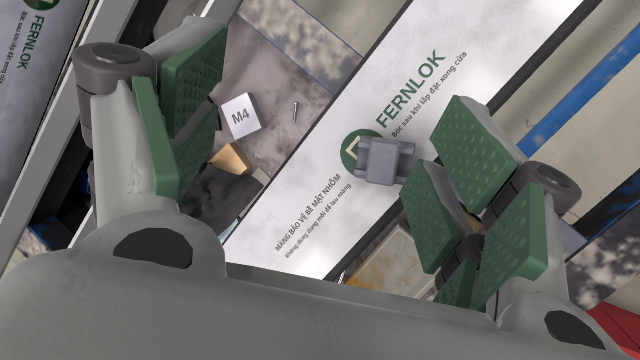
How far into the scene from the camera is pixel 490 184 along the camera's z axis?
97 millimetres

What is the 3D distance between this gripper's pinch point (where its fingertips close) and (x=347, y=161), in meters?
0.116

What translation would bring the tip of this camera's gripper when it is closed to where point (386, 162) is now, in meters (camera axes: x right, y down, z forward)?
(0.038, 0.006, 0.080)

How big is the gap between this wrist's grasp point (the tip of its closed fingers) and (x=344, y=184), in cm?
12.1

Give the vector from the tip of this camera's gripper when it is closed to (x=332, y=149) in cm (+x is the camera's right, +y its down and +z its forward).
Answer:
(0.7, -0.5, 11.7)

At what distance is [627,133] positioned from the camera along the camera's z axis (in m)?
0.877

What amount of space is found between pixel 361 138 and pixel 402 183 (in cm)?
4.0

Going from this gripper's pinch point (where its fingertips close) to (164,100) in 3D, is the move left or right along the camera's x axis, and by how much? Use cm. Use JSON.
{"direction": "left", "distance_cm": 4.0}

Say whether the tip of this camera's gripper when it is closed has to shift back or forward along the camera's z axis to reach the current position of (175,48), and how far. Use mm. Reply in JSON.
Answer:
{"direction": "back", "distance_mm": 41}

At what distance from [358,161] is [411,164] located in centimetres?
3.4

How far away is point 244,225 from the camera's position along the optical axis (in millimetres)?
275

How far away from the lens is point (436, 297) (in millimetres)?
109

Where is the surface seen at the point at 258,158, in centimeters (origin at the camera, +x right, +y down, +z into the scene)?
(-7.8, -2.7, 43.4)

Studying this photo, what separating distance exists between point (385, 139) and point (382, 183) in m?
0.030

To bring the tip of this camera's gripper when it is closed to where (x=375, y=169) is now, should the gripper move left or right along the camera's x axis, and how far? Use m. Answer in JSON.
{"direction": "right", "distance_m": 0.032}

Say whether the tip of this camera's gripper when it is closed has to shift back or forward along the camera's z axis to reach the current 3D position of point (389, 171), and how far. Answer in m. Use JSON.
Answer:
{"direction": "forward", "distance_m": 0.080}

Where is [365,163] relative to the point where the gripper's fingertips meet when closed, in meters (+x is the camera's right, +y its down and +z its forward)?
(0.028, 0.006, 0.099)

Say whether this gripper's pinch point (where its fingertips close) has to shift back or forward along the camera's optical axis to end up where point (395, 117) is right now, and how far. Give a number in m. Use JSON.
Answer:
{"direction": "forward", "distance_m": 0.101}

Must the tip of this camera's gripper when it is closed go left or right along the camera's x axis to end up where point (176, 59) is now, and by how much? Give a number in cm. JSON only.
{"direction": "left", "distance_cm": 3.7}

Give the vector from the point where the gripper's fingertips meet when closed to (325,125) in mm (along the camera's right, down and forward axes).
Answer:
(2, -22, 115)
